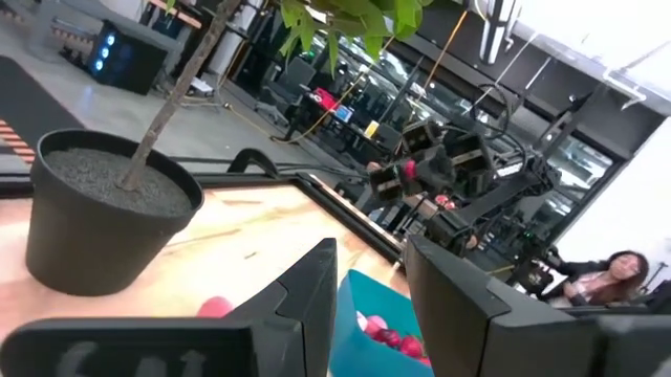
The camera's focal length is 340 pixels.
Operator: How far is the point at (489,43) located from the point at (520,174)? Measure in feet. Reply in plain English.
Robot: The distance from the point at (489,43) to the point at (520,174) is 12.5 ft.
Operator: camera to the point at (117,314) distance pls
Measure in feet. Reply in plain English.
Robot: Relative to the camera, the point at (117,314) sits at a depth of 0.9 ft.
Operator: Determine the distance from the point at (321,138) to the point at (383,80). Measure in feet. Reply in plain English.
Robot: The real-world distance between the point at (321,138) and the point at (383,80) is approximately 3.7 ft.
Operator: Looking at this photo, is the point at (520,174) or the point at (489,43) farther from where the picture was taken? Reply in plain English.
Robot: Of the point at (520,174) and the point at (489,43), the more distant from the viewpoint is the point at (489,43).
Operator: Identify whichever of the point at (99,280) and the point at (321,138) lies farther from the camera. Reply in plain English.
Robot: When the point at (99,280) and the point at (321,138) are compared by camera distance, the farther is the point at (321,138).
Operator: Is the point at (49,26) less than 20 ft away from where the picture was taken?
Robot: Yes.
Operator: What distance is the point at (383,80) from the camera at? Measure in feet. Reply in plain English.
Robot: In camera coordinates, the point at (383,80) has a depth of 14.5 ft.
